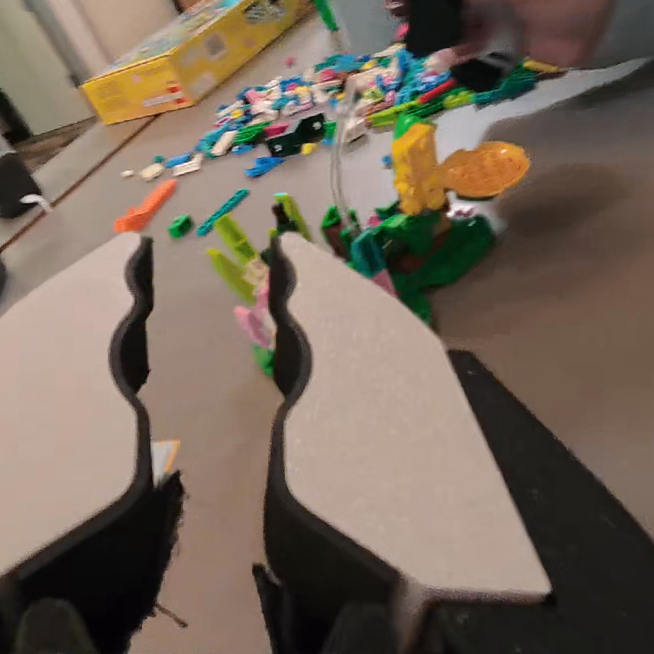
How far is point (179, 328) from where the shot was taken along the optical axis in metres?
0.310

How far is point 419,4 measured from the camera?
0.870ft

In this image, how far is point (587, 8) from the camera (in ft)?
0.948

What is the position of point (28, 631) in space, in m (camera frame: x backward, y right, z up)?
(-0.055, -0.028, -0.029)

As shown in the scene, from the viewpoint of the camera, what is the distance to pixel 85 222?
1.622ft

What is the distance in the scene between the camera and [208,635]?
179mm

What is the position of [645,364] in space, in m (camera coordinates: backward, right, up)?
(-0.202, 0.089, -0.010)

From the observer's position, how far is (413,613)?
0.068m

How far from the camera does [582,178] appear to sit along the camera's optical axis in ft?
0.931

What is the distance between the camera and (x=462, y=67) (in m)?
0.338

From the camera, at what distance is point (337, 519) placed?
0.072m

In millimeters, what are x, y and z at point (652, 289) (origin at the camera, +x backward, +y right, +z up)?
(-224, 101, 13)
